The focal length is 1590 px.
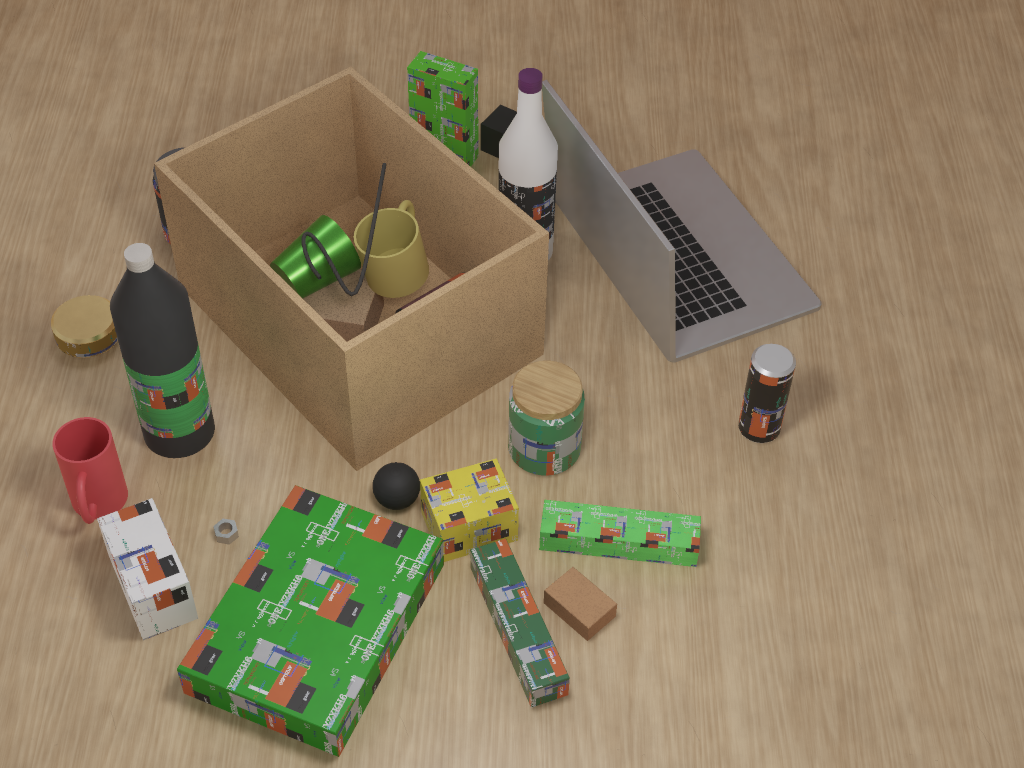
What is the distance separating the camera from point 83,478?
1.800 metres

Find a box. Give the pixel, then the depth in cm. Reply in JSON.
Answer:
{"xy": [620, 533], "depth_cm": 183.0}

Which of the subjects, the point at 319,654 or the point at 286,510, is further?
the point at 286,510

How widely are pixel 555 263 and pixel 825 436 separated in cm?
44.5

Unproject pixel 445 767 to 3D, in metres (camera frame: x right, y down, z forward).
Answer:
(-0.070, 0.406, 1.679)

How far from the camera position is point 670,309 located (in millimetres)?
1960

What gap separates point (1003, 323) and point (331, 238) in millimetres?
892

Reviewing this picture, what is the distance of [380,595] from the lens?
1753mm

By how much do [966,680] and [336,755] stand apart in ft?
2.286

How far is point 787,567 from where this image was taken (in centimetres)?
184.9

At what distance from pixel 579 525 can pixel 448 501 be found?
0.508ft

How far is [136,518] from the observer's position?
1.786 metres

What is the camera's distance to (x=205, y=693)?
1.706 metres

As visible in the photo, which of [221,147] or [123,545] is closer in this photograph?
[123,545]

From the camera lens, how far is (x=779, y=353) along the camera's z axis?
6.185 ft

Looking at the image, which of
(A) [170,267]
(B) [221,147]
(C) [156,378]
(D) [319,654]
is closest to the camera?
(D) [319,654]

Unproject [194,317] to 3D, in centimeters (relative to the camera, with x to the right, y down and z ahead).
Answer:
(-41.9, -8.8, 209.0)

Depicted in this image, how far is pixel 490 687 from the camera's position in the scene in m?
1.742
